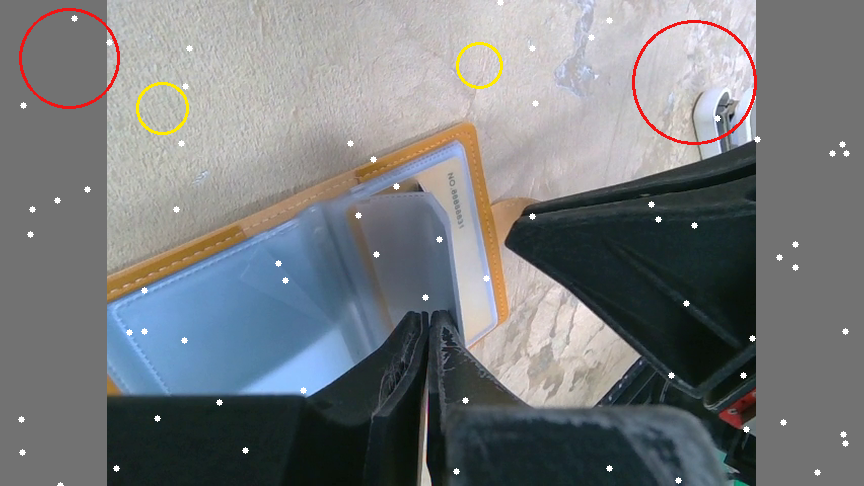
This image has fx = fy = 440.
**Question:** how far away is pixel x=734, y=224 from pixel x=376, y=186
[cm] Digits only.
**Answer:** 11.4

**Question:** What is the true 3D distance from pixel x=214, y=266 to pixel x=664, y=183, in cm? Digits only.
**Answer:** 14.2

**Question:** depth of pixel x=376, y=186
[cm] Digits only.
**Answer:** 16.2

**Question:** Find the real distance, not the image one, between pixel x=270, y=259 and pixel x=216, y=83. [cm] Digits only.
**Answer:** 5.4

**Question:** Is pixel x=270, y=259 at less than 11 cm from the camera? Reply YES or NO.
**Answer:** NO

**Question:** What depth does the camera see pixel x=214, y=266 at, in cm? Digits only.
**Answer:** 13.3

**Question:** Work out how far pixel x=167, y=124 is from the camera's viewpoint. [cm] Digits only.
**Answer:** 11.9

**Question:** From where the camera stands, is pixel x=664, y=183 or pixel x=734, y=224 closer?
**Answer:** pixel x=734, y=224

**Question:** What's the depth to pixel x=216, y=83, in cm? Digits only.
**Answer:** 12.4

